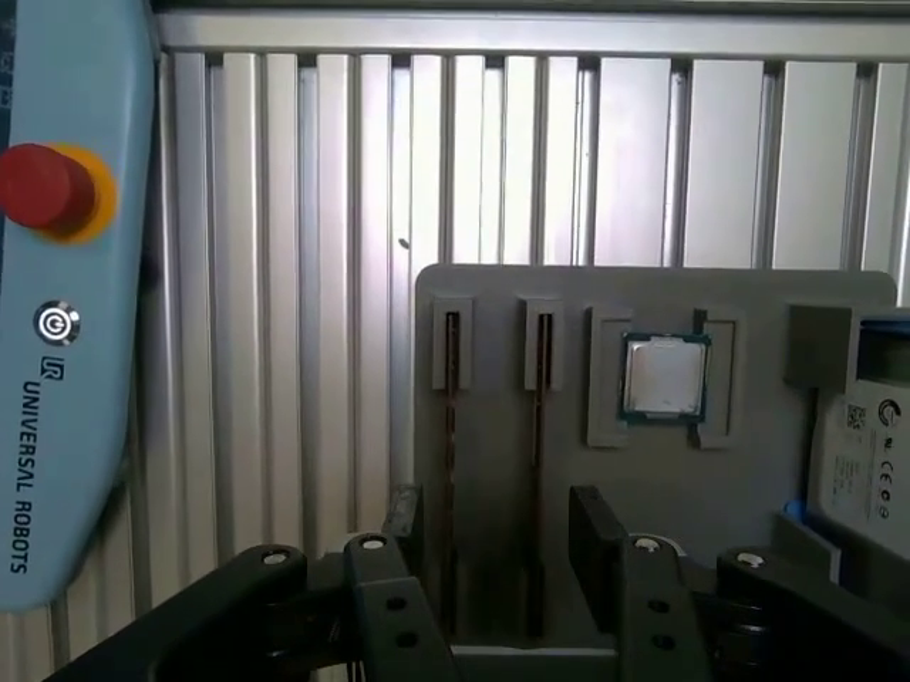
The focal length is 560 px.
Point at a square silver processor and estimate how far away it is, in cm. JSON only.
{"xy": [664, 375], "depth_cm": 23.0}
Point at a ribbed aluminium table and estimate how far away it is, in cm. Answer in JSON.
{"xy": [285, 215], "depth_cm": 24.3}
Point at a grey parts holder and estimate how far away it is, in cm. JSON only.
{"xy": [496, 306], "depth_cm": 23.6}
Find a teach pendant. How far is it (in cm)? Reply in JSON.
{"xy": [71, 354], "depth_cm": 21.6}
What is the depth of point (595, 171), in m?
0.24
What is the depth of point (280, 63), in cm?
23.6
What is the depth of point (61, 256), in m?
0.21
